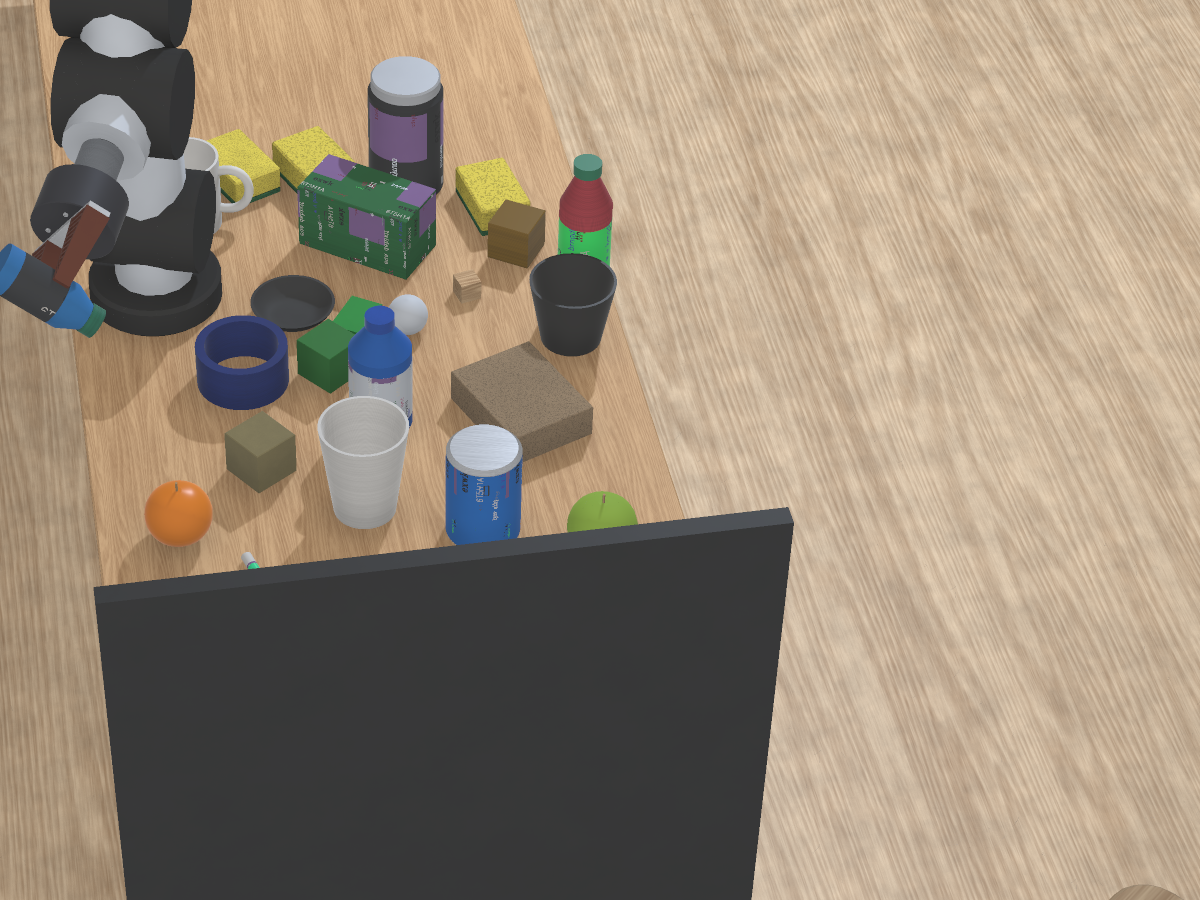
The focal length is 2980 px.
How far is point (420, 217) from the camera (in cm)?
320.9
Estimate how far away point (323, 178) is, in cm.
322.9
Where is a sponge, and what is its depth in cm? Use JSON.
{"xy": [248, 161], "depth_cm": 332.0}
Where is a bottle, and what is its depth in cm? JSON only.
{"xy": [46, 293], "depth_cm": 272.0}
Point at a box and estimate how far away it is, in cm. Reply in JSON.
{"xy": [367, 216], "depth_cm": 319.6}
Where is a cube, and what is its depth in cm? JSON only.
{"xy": [467, 286], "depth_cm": 319.2}
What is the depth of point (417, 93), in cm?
322.9
